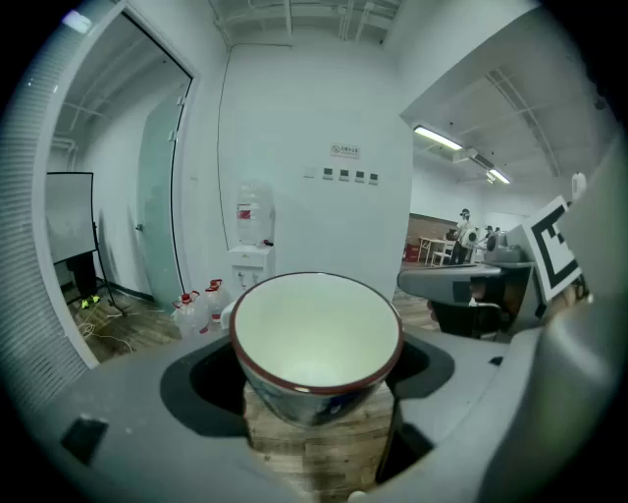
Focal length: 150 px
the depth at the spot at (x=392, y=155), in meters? 1.149
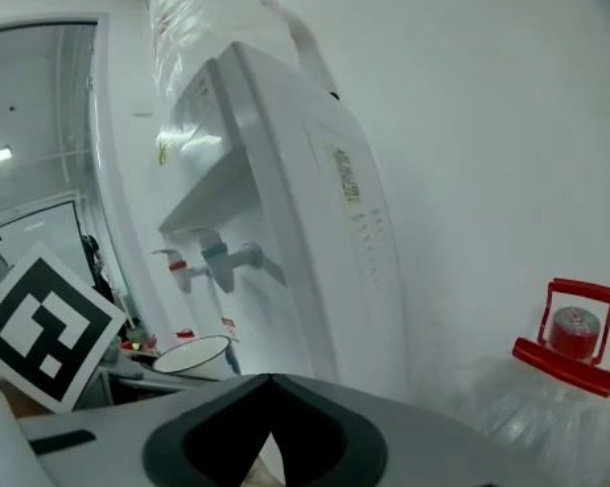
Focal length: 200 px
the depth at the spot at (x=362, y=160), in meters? 0.287
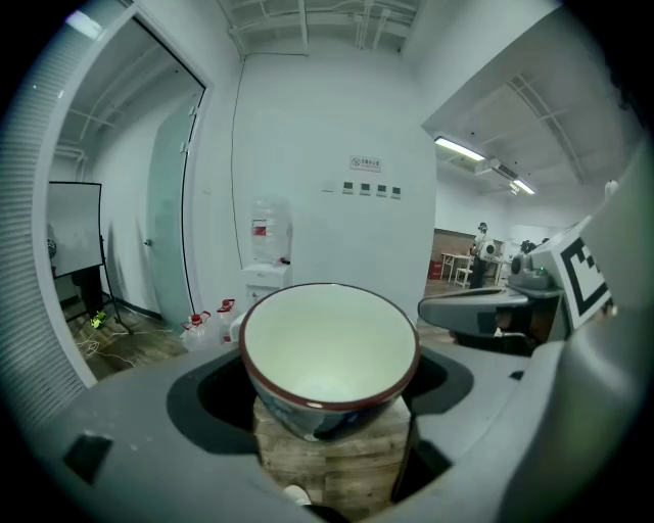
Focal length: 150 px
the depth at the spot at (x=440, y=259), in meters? 3.749
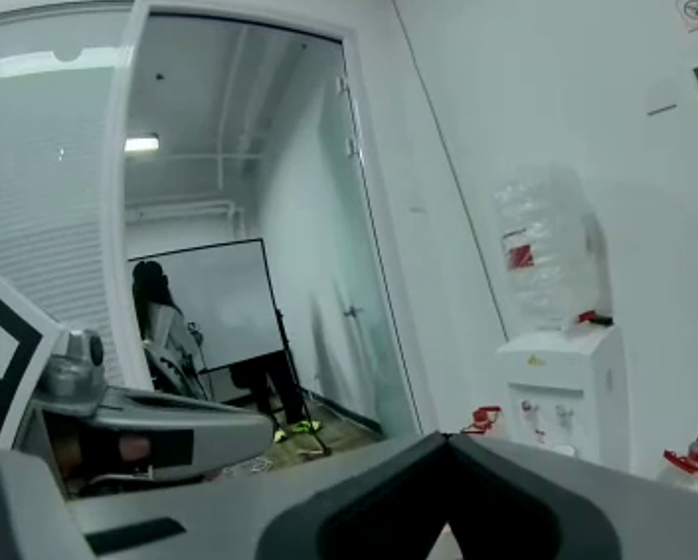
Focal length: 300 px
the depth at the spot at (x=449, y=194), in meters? 1.189
